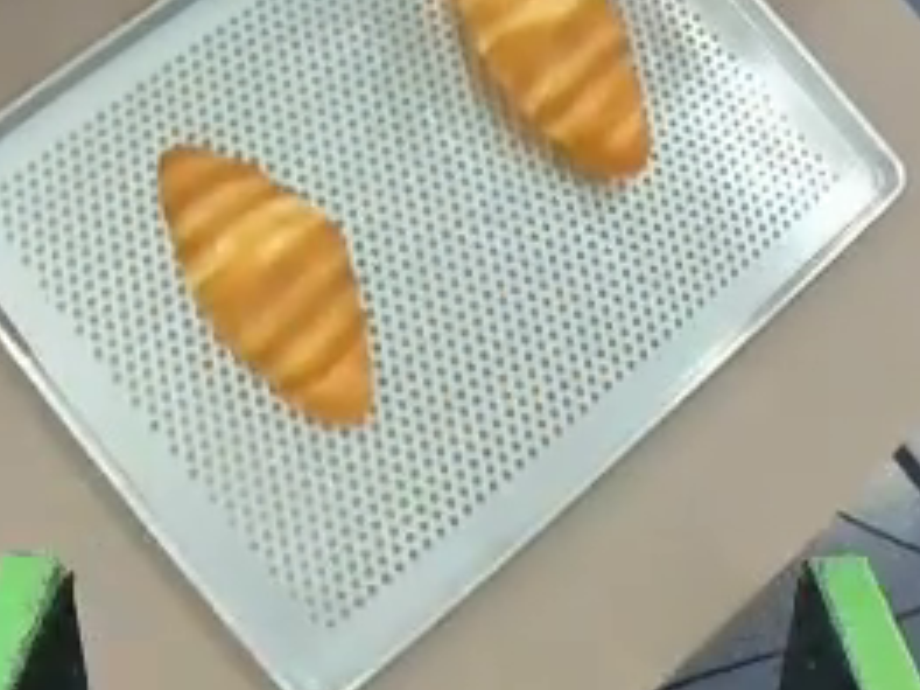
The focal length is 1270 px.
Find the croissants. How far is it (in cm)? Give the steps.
Pixel: (543, 47)
Endpoints: (492, 79), (617, 16)
Size in pixels = √((617 − 492)² + (79 − 16)²) = 140 px
Actual size ≈ 6.6 cm
Distance from the camera = focal length × actual size / size in pixels = 1270 × 6.6 / 140 = 59.9 cm
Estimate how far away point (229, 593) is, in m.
0.540
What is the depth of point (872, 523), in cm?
150.0
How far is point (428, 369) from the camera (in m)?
0.582
